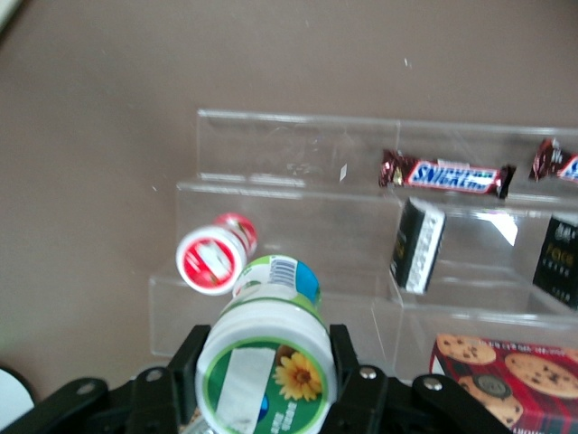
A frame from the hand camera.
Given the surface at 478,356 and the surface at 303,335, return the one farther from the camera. the surface at 478,356
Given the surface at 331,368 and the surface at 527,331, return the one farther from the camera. the surface at 527,331
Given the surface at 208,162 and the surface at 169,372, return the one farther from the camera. the surface at 208,162
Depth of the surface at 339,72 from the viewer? approx. 40.9 centimetres
